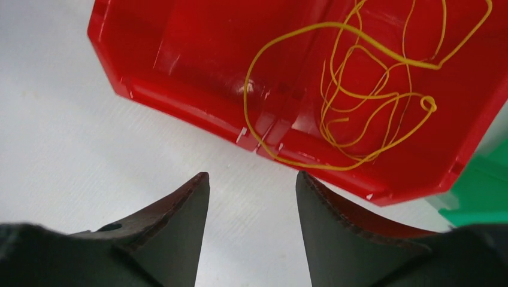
Measure the sideways offset of the red plastic tray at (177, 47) from the jaws.
Answer:
Left 6.4 cm
How deep is the red plastic tray relative to the fingertips, in the gripper's pointing direction?
Answer:
12.1 cm
